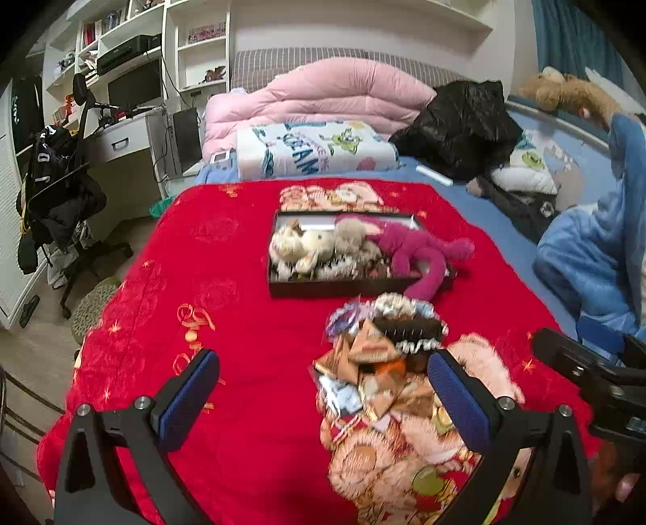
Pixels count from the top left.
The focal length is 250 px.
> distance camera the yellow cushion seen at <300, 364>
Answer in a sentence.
No yellow cushion in view, so I can't say.
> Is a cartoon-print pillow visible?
yes
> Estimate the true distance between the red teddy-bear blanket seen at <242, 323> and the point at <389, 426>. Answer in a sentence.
A string stretched from the red teddy-bear blanket seen at <242, 323> to the point at <389, 426> would measure 23.5 centimetres.
